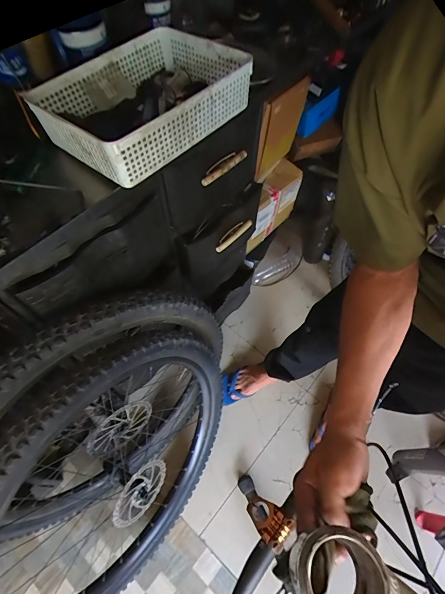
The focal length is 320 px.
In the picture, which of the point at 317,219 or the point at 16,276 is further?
the point at 317,219

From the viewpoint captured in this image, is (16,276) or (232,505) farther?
(232,505)

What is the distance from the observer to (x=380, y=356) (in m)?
0.411

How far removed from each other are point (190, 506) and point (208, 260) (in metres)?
0.783

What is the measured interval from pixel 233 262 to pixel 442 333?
0.733 metres

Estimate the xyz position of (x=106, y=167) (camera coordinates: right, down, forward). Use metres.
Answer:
(-0.181, -0.202, 0.506)

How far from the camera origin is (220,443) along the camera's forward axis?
111.6 cm

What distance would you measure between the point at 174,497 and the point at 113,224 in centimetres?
86.1

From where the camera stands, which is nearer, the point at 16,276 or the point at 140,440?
the point at 16,276

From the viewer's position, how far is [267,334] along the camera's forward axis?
1.344 m

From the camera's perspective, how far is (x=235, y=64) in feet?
1.938

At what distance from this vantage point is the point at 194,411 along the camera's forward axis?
1147 mm

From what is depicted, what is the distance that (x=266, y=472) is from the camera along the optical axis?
1.106 m

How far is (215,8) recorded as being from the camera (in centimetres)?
79.0

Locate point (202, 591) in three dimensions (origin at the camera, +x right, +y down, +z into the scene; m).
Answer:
(-0.058, 0.868, 0.953)

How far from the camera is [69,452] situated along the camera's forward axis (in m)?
1.053

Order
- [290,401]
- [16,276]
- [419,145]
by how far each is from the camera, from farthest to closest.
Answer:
[290,401]
[16,276]
[419,145]

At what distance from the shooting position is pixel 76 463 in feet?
3.498

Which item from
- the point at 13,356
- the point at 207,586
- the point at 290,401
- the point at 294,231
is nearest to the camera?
the point at 13,356

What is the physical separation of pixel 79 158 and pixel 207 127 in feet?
0.767

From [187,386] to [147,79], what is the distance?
85.4 centimetres

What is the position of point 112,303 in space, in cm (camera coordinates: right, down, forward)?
(-21.2, 1.2, 62.0)

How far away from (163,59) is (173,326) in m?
0.593
